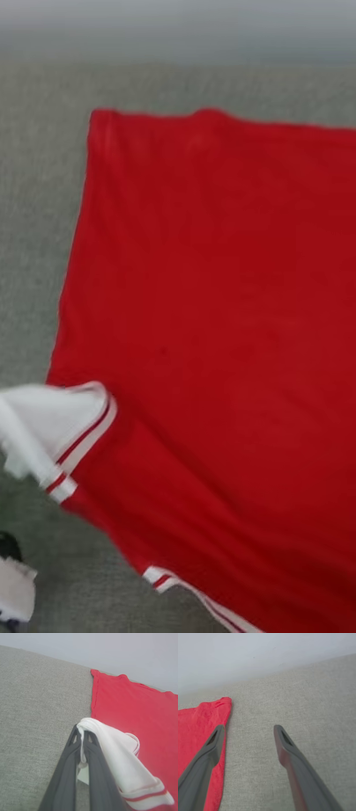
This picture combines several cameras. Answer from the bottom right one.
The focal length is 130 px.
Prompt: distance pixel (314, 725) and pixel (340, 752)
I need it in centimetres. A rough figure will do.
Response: roughly 5cm

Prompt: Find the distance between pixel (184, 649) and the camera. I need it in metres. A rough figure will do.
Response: roughly 0.35m

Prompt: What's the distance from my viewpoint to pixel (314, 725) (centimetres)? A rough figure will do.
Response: roughly 21cm

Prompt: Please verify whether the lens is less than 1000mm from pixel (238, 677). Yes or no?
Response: yes

